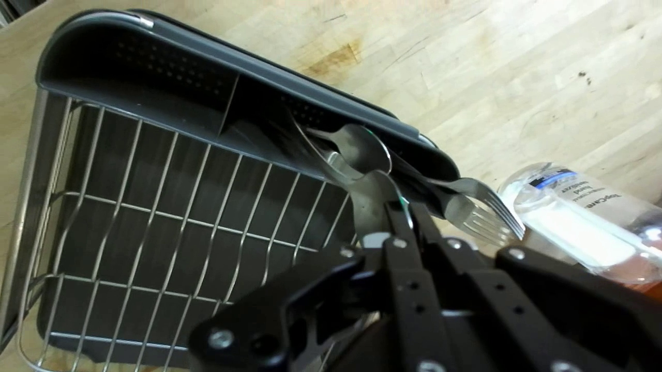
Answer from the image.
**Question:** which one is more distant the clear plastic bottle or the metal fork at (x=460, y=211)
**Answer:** The clear plastic bottle, by depth.

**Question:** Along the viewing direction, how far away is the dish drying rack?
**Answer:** 36.4 centimetres from the camera.

